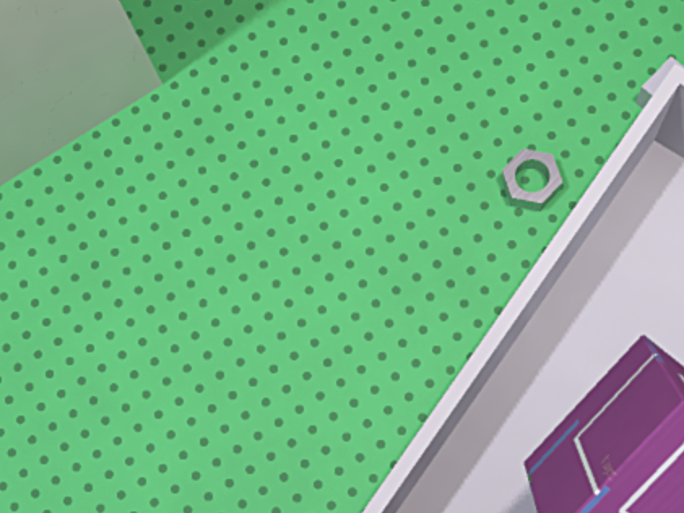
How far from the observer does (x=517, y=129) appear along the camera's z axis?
675 millimetres

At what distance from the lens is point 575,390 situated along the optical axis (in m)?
0.635

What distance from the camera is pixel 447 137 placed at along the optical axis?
677 mm

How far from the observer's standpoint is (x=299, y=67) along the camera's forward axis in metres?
0.693

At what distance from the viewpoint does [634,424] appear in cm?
44.8

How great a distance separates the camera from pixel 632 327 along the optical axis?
25.25 inches

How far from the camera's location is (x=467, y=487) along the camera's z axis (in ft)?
2.055
